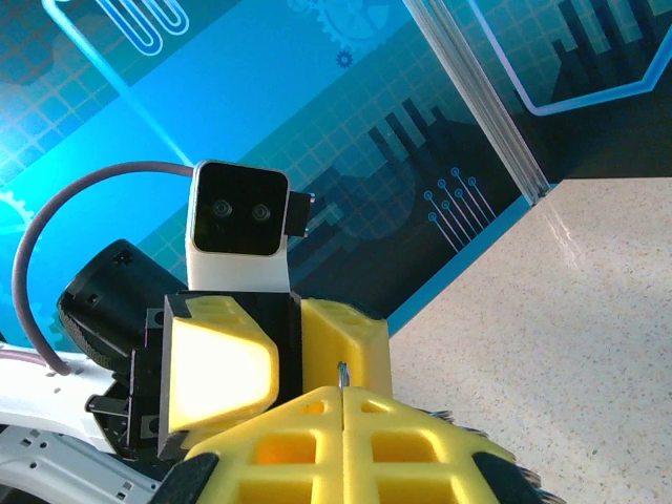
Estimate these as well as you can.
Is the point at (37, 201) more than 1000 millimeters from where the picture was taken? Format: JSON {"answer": false}
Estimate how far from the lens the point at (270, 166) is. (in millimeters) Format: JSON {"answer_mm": 725}
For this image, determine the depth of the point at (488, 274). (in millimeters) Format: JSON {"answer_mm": 698}
